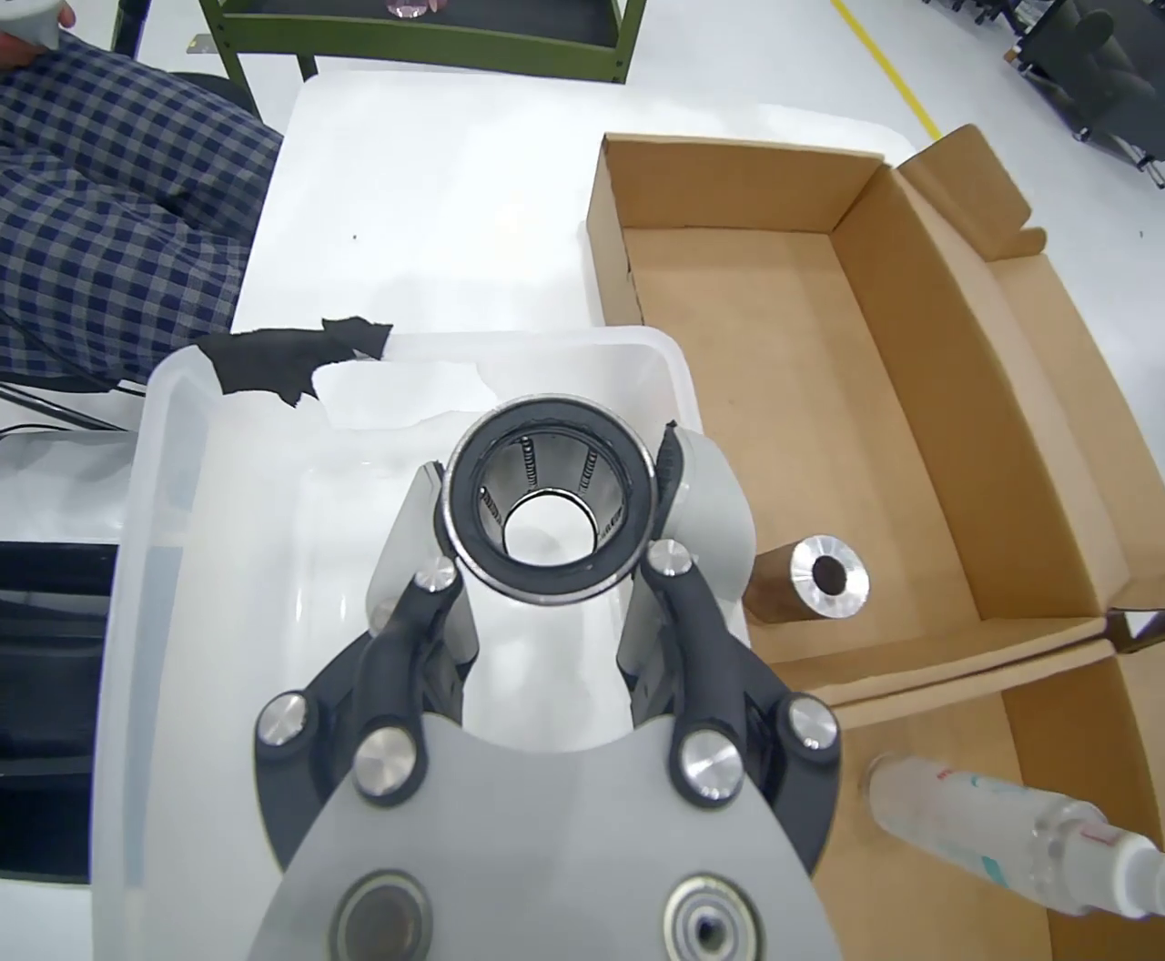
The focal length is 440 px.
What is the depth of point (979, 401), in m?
0.24
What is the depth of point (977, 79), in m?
1.87
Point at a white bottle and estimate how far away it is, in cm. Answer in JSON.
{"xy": [1013, 845], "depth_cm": 13.5}
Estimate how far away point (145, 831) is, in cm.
11.6
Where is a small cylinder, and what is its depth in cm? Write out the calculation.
Position in the image: (815, 579)
Opposite edges: (802, 538), (808, 619)
Size in the image = √((808 − 802)² + (619 − 538)²) = 81 px
Physical size ≈ 3.6 cm
Distance from the camera = focal length × physical size / size in the image = 440 × 3.6 / 81 = 19.6 cm
